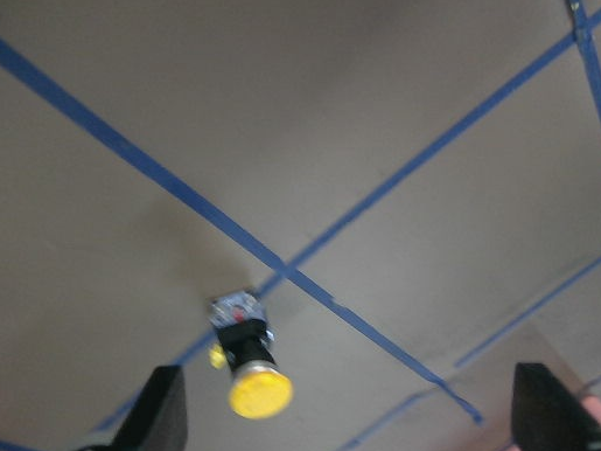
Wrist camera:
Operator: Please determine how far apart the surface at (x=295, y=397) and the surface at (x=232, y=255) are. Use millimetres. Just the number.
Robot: 184
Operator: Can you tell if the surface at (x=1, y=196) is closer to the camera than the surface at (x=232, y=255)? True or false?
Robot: True
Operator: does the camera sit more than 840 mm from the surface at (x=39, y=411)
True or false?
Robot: False
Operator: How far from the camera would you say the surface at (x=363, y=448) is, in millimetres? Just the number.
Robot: 572
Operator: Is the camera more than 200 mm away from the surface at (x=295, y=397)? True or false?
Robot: True
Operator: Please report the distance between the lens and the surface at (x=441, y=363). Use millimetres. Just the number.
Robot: 517
